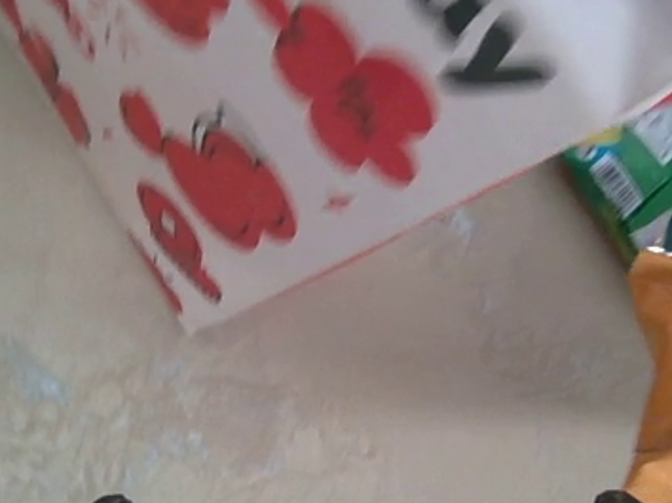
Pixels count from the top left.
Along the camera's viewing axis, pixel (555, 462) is 39.4 centimeters out.
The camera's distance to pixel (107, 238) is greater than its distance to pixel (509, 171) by 19.6 centimeters.
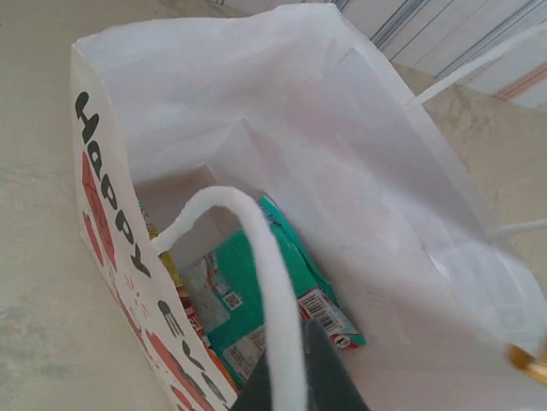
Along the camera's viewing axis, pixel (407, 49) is 56.5 centimeters out.
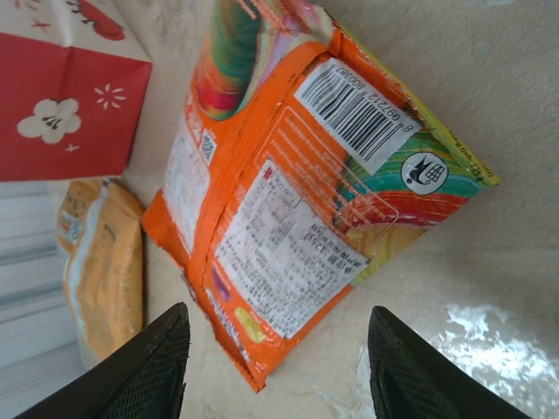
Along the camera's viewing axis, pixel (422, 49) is 10.2 centimeters out.
